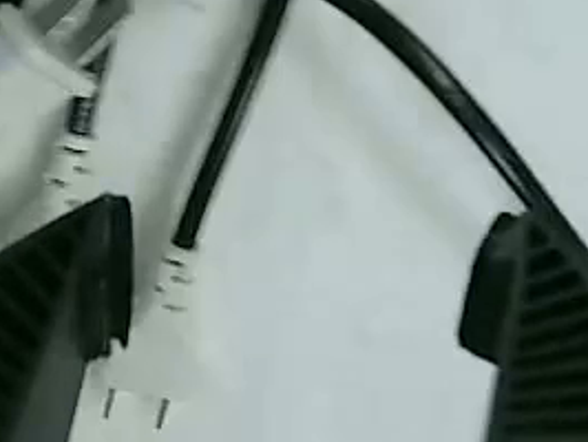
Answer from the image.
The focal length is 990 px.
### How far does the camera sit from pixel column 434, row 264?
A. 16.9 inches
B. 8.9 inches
B

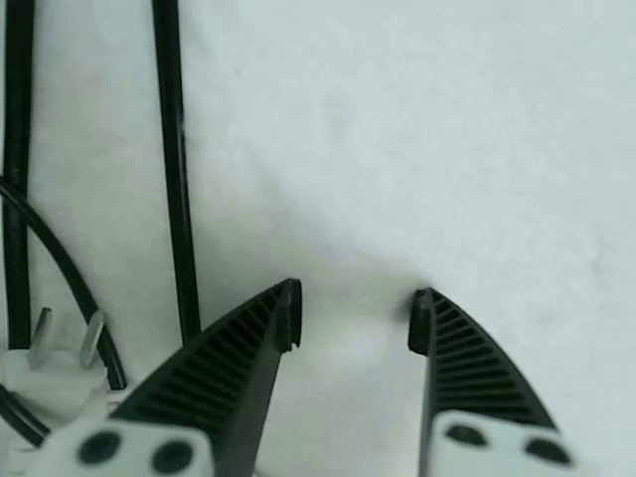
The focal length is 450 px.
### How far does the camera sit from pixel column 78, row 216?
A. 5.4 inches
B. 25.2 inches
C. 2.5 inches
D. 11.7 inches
A

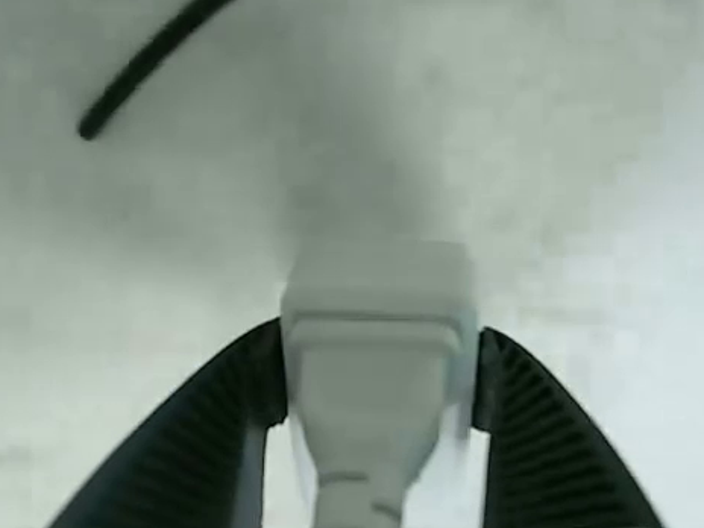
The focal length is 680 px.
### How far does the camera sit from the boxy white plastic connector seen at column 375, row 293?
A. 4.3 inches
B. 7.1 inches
A

